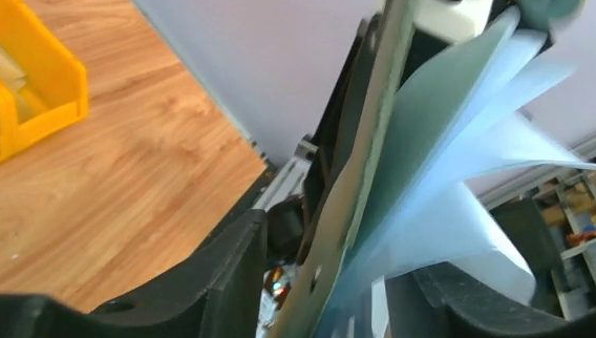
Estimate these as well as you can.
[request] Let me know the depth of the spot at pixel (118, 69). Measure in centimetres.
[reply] 73.7
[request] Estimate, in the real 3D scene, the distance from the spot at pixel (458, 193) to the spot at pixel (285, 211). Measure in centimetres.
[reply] 55.1
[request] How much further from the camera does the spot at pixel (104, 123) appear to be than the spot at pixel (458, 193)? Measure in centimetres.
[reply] 55.7
